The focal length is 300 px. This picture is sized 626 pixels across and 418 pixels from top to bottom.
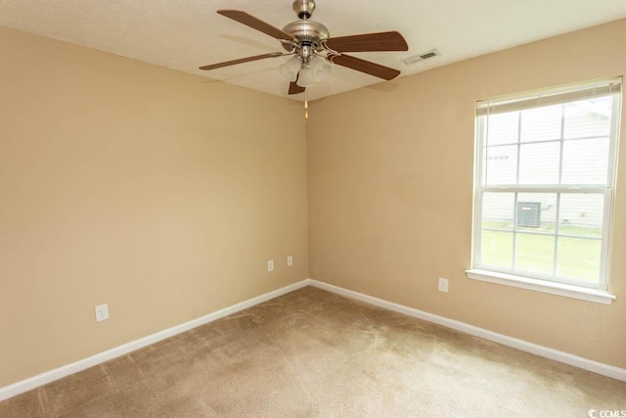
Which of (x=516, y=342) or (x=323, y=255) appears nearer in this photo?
(x=516, y=342)

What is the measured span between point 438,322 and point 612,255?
1394 mm

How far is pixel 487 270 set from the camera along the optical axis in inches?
104

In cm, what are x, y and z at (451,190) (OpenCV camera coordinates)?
(123, -17, 271)

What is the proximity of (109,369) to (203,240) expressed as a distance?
1218 millimetres

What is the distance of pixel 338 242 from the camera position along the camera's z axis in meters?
3.66

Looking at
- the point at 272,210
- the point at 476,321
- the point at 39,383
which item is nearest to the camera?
the point at 39,383

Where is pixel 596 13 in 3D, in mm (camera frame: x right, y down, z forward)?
(1721, -1189, 1854)

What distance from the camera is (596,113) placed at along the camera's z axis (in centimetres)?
210

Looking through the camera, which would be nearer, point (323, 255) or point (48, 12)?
point (48, 12)

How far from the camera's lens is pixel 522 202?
7.97ft

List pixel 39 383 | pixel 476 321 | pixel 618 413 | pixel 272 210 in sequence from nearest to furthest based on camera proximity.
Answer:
1. pixel 618 413
2. pixel 39 383
3. pixel 476 321
4. pixel 272 210

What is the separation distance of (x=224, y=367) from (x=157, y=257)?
43.1 inches

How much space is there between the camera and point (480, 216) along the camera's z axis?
2641mm

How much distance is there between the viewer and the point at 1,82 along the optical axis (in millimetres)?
1917

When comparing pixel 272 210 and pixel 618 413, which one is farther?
pixel 272 210

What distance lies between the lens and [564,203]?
2.24m

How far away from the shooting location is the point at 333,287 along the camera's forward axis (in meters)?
3.76

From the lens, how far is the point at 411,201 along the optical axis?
2.98 meters

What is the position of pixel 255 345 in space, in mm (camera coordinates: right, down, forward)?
(-486, 1154, 2588)

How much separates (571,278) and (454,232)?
0.86 m

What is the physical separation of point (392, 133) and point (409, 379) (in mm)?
2157

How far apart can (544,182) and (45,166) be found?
3.60 meters
